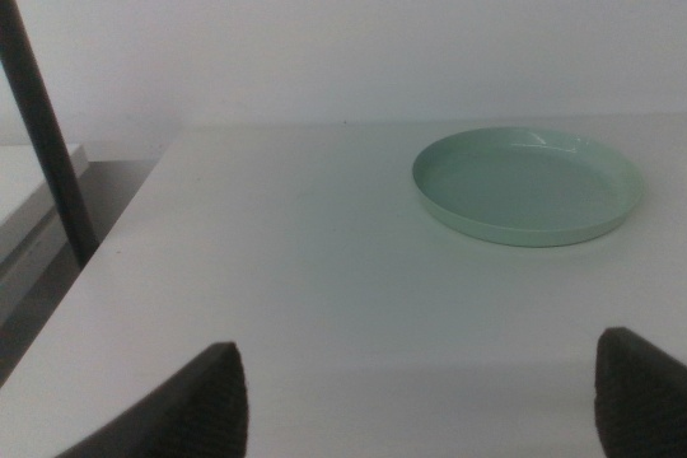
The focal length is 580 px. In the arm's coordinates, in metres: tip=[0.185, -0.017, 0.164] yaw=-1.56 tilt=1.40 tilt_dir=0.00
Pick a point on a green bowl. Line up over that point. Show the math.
Green bowl: pixel (527, 185)
Spot straight below the gripper: below the picture
Error right in the picture ≈ 0.108 m
Error up in the picture ≈ 0.364 m
Picture right, in the arm's axes = (cos(yaw), sin(yaw)) = (cos(-1.56), sin(-1.56)) = (0.011, -1.000)
Picture up, in the arm's axes = (-sin(yaw), cos(yaw)) = (1.000, 0.011)
Move = error right × picture right + error up × picture up = 0.108 × (0.011, -1.000) + 0.364 × (1.000, 0.011) = (0.365, -0.104) m
Goal = tip + move = (0.185, -0.017) + (0.365, -0.104) = (0.550, -0.121) m
Length of the move = √(0.365² + (-0.104)²) = 0.380 m
Already lined up (within 0.02 m)? 0.380 ≥ 0.02, so no
